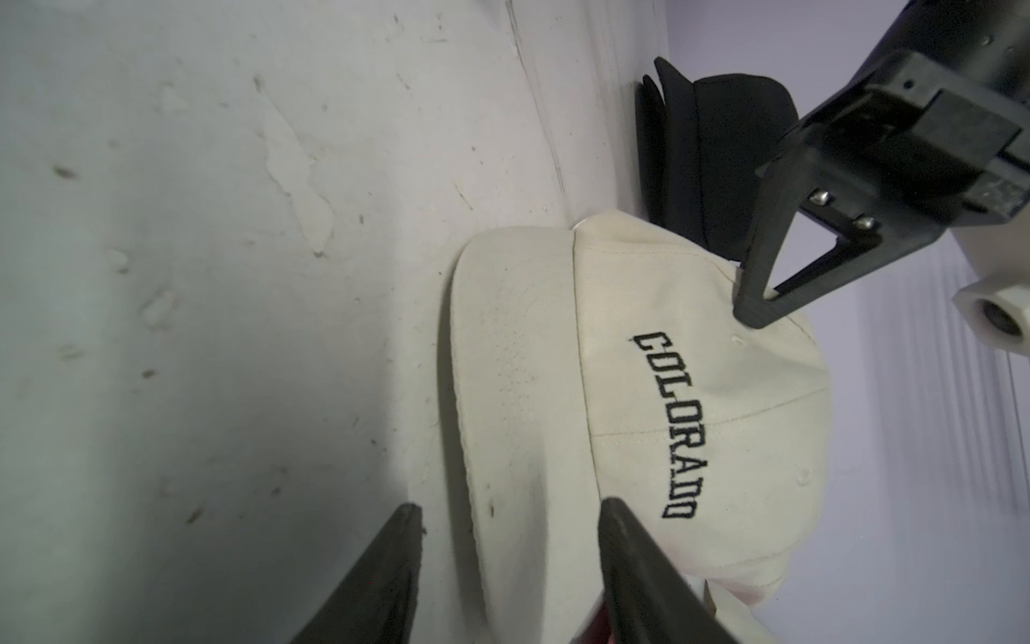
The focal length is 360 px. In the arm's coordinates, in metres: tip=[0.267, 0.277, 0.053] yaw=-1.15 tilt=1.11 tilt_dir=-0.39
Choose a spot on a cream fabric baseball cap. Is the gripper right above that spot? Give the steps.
Cream fabric baseball cap: pixel (620, 392)
Spot straight below the gripper: (467, 509)
Error right in the image ≈ 0.081 m
Error up in the image ≈ 0.032 m
Image right, in the arm's axes = (cos(yaw), sin(yaw)) = (cos(-1.15), sin(-1.15)) = (0.408, -0.913)
Image up, in the arm's axes = (-sin(yaw), cos(yaw)) = (0.913, 0.408)
Move = error right · image right + error up · image up = 0.081 · (0.408, -0.913) + 0.032 · (0.913, 0.408) = (0.062, -0.061) m
Goal = tip + move = (0.267, 0.277) + (0.062, -0.061) = (0.329, 0.216) m
Length of the move = √(0.062² + (-0.061)²) = 0.087 m
Lined up (within 0.02 m)? 0.087 ≥ 0.02, so no
